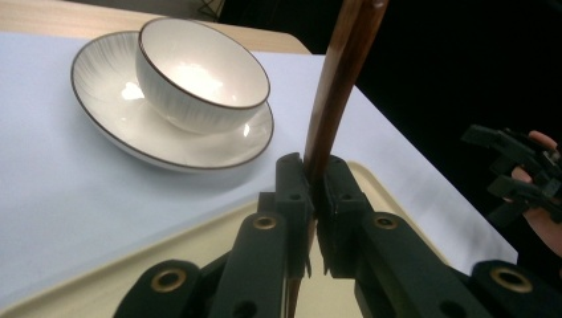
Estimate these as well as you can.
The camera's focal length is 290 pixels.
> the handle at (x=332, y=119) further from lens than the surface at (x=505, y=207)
no
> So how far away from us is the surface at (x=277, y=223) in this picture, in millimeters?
70 mm
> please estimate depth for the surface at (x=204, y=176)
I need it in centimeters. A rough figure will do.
26 cm
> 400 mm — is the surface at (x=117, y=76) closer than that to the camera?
yes
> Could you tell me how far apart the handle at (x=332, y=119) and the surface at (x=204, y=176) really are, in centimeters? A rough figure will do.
20 cm
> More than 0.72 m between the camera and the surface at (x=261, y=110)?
no
